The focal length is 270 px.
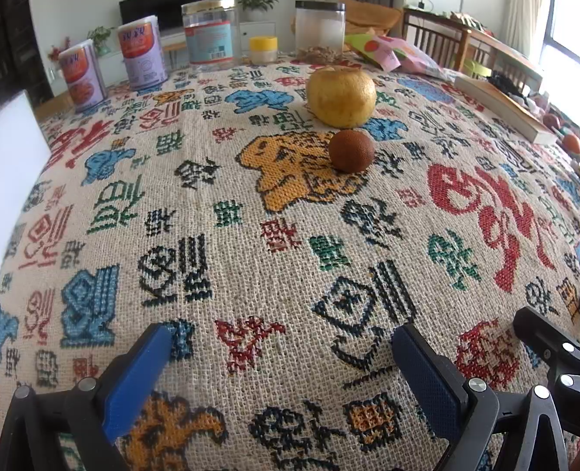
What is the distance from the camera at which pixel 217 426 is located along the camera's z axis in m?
0.08

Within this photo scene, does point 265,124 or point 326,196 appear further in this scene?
point 265,124

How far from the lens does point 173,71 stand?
0.38m

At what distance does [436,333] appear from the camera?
0.360ft

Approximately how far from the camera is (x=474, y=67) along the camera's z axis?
1291 mm

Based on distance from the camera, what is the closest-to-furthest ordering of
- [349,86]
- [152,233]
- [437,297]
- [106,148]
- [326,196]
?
1. [437,297]
2. [152,233]
3. [326,196]
4. [349,86]
5. [106,148]

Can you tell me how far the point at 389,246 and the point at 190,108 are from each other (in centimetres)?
24.8

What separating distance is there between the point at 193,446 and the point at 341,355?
0.243 ft

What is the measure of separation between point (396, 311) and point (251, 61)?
1.433 ft

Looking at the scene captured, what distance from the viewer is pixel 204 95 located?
0.28 m

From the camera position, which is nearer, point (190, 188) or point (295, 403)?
point (295, 403)

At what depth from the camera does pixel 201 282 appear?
0.413 ft

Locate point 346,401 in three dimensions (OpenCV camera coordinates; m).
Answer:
(0.023, 0.067, 0.092)

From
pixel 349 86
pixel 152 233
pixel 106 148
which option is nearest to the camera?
pixel 152 233

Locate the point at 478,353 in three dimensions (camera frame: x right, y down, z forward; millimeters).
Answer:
(97, 57, 101)

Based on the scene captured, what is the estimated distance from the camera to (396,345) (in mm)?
101

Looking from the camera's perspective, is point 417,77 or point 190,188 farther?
point 417,77

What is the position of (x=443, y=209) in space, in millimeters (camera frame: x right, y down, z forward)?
(107, -20, 165)

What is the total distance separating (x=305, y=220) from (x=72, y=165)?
0.25 metres

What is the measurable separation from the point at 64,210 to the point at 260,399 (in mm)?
206

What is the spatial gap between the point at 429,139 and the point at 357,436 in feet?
0.83

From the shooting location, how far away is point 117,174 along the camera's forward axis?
186 mm

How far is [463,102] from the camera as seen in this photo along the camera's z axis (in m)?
0.33
